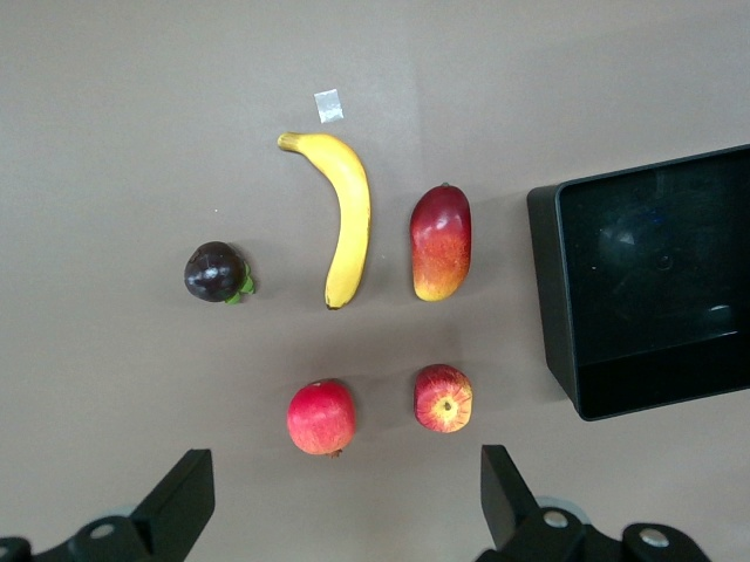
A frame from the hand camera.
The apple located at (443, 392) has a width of 6.1 cm.
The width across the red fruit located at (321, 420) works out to 7.2 cm.
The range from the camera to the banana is 45.0 cm.
